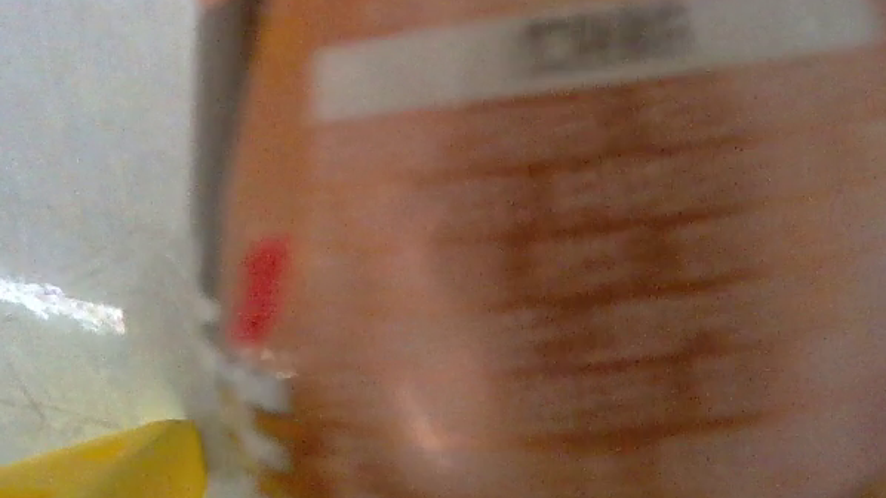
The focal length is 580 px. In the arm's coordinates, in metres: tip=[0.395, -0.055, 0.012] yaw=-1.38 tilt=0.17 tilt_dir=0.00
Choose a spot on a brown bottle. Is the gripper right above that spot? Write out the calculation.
Brown bottle: pixel (563, 246)
Going straight down, the gripper lands at: (476, 451)
Gap right in the picture ≈ 0.011 m
Gap up in the picture ≈ 0.037 m
Picture right, in the arm's axes = (cos(yaw), sin(yaw)) = (cos(-1.38), sin(-1.38)) = (0.190, -0.982)
Picture up, in the arm's axes = (-sin(yaw), cos(yaw)) = (0.982, 0.190)
Move = gap right × picture right + gap up × picture up = 0.011 × (0.190, -0.982) + 0.037 × (0.982, 0.190) = (0.038, -0.004) m
Target = tip + move = (0.395, -0.055) + (0.038, -0.004) = (0.433, -0.059) m
Distance to move = √(0.038² + (-0.004)²) = 0.038 m
Lined up (within 0.02 m)? 0.038 ≥ 0.02, so no
